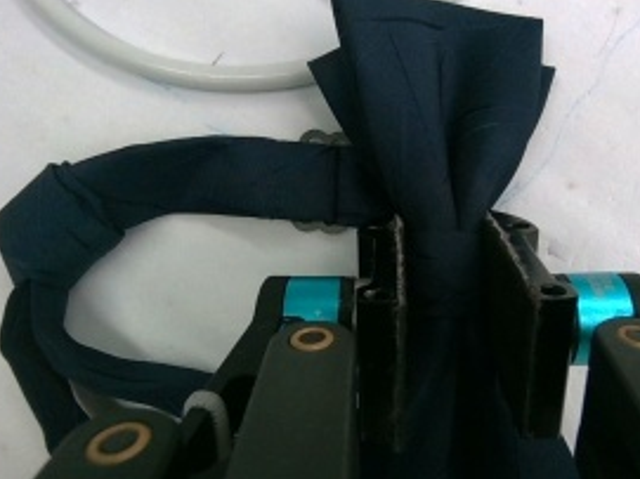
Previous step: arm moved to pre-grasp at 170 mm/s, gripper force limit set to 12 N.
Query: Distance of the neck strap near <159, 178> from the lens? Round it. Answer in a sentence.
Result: The neck strap near <159, 178> sits about 12 centimeters away.
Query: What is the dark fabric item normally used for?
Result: Worn around the neck
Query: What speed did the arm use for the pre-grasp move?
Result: It moved at 170 mm/s.
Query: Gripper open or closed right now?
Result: Partly closed, around the fabric
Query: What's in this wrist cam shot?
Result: Black gripper jaws with teal bands are around a dark navy piece of fabric that looks like a bow tie with its strap, on a white surface.
